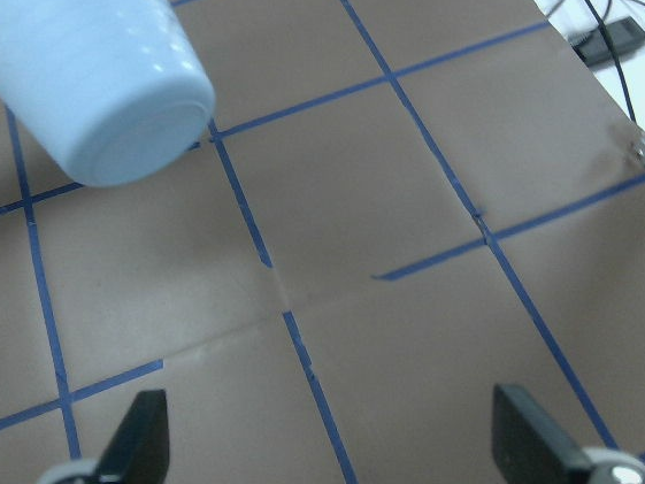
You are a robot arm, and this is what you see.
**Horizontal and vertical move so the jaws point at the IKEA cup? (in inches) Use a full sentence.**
Lining the jaws up with the IKEA cup requires a translation of 3 in to the left and 5 in up.

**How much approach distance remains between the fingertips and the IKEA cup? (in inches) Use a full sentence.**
Counting only the direction the gripper points, the IKEA cup is ahead of the jaw tips by 1 in.

